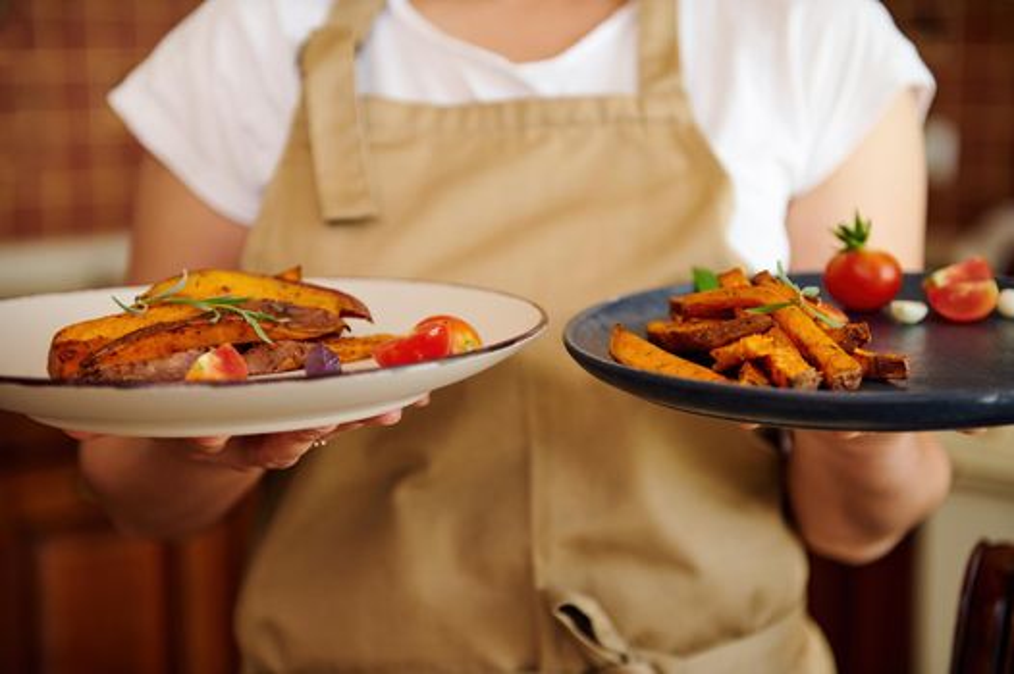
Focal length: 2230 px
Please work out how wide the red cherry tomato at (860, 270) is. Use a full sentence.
The real width of the red cherry tomato at (860, 270) is roughly 3.4 centimetres.
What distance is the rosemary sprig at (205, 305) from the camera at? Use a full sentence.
Seen from the camera, the rosemary sprig at (205, 305) lies at a depth of 90.9 centimetres.
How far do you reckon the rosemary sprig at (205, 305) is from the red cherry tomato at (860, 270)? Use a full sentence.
The distance from the rosemary sprig at (205, 305) to the red cherry tomato at (860, 270) is 29.4 centimetres.
